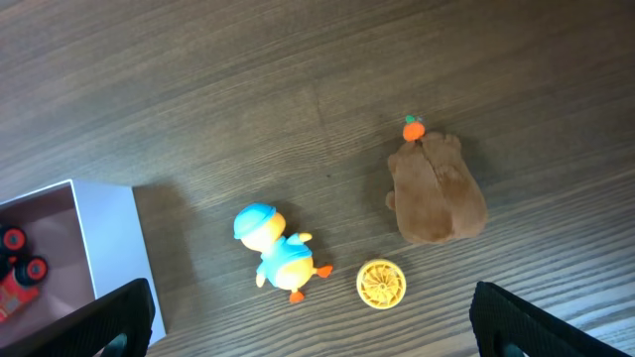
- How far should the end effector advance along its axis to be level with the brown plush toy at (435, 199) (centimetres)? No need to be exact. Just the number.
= 18
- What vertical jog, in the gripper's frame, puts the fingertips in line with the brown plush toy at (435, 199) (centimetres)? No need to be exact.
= down: 6
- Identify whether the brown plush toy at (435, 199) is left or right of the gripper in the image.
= right
